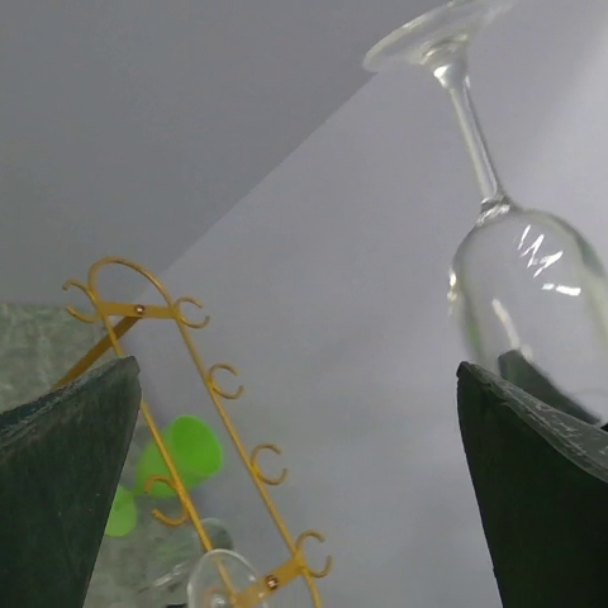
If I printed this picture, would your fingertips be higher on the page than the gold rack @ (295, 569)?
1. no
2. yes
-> 2
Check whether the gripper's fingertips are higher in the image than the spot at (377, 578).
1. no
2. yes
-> 2
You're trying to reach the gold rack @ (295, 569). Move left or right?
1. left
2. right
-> 1
